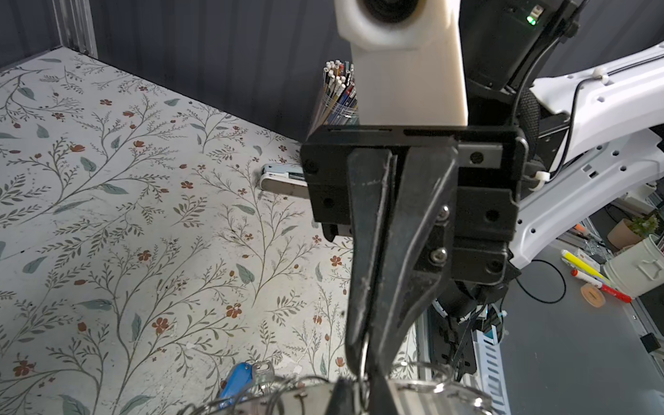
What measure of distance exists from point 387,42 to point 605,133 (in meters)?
0.27

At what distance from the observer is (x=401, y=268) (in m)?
0.11

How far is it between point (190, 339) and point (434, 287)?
0.32 metres

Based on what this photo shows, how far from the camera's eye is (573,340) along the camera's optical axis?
540mm

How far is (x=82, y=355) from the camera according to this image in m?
0.33

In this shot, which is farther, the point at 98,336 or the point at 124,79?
the point at 124,79

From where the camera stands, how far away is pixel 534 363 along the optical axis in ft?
1.59

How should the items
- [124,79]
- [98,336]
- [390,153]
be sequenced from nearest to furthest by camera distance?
[390,153] < [98,336] < [124,79]

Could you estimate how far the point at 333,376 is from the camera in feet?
1.26

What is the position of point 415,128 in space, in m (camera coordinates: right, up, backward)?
(0.037, 0.032, -0.139)

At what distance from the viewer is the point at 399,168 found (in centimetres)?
13.8

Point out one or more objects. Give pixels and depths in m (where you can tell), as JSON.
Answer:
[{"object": "keys", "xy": [237, 378], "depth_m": 0.352}, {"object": "flat grey plate", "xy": [427, 401]}]

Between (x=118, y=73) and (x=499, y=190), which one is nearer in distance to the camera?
(x=499, y=190)

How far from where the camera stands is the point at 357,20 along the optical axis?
111 mm

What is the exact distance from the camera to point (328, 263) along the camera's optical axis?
0.49m

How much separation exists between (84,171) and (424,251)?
503mm

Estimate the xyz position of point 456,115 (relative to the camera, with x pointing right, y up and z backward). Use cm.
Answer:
(5.4, 3.7, -13.5)

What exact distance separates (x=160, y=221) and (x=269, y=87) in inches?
13.53
